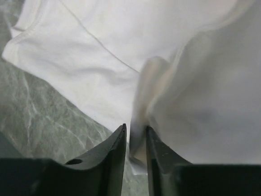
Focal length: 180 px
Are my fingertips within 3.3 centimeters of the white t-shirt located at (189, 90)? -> no
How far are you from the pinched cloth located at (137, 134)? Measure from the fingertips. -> 4 millimeters in a straight line.
